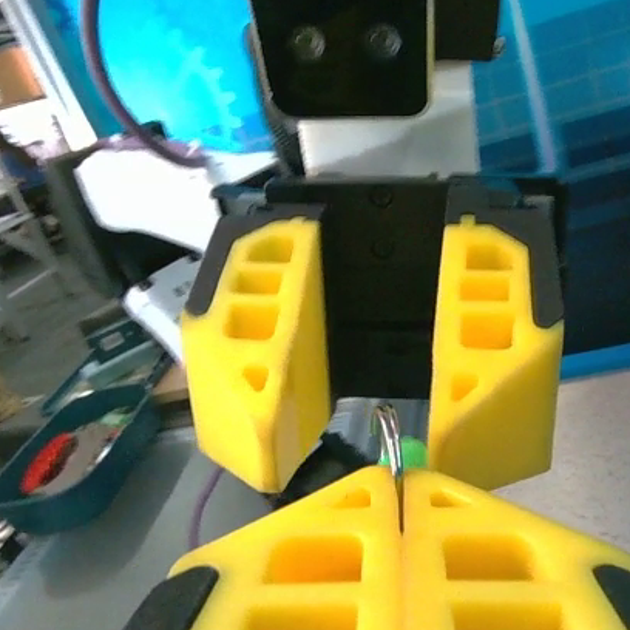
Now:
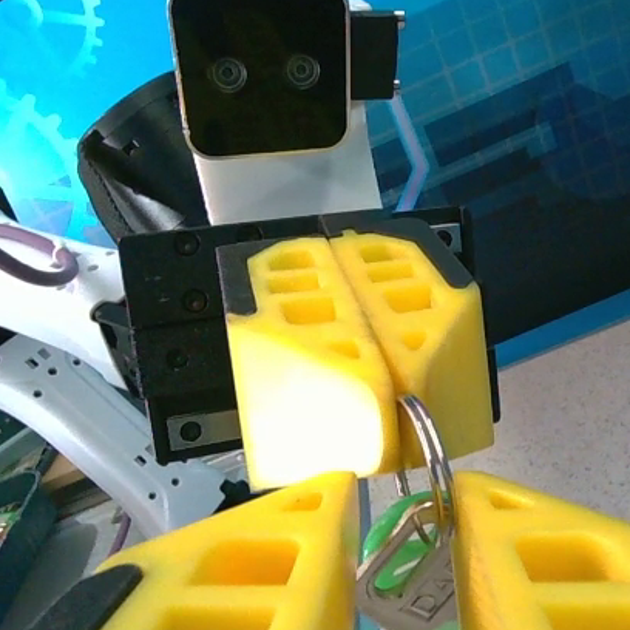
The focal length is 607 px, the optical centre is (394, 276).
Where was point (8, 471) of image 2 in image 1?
[124, 379]
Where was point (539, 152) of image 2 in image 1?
out of view
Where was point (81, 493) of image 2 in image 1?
[182, 411]
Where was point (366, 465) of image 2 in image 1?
moved
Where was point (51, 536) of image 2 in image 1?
[154, 444]
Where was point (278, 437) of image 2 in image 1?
moved
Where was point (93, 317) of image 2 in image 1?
hidden
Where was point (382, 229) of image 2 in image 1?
moved
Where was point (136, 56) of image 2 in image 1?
hidden
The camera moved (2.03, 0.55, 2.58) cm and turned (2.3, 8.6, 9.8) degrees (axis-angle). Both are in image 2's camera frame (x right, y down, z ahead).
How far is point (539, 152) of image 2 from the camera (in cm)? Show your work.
In image 1: out of view, so can't triangulate
Estimated depth: about 70.5 cm
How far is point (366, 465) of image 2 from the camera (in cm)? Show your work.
In image 1: it moved, so can't triangulate
Estimated depth: about 9.6 cm
